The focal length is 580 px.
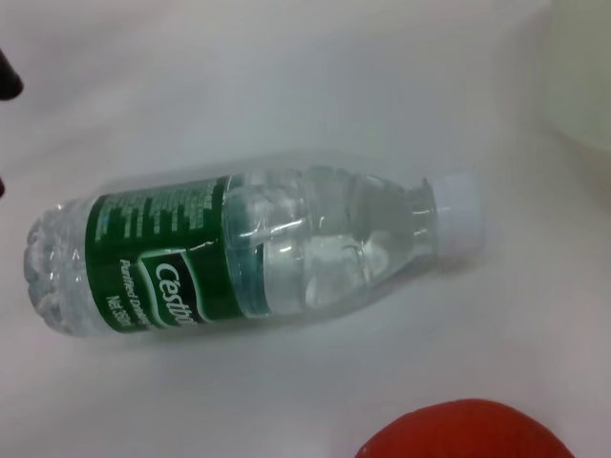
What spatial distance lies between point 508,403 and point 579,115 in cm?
13.5

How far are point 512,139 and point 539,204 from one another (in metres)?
0.035

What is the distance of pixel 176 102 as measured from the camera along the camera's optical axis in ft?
1.019

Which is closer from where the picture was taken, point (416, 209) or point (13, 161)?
point (416, 209)

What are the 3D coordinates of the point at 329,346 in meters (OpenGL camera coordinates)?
(0.008, -0.050, -0.247)

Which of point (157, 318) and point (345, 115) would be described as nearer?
point (157, 318)

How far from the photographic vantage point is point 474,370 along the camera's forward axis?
0.233 metres

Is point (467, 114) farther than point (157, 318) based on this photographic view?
Yes

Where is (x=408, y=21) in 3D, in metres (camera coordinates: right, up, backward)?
(0.050, 0.110, -0.306)

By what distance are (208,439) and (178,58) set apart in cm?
20.2

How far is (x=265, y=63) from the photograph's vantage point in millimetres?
311

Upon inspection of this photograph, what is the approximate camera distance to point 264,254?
213 millimetres

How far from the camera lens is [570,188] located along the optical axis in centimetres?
25.6

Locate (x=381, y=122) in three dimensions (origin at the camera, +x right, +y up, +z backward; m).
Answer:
(0.034, 0.053, -0.285)

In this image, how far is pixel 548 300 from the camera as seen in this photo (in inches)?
9.42

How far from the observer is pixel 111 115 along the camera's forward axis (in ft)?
1.031

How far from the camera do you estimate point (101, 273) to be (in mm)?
216

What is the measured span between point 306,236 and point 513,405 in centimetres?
10.4

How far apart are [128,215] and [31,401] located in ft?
0.350

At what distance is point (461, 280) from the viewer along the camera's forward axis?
248mm

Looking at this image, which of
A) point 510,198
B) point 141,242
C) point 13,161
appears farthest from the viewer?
point 13,161

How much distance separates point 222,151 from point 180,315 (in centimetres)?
10.1

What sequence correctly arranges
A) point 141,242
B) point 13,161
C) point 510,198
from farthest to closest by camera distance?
point 13,161 → point 510,198 → point 141,242
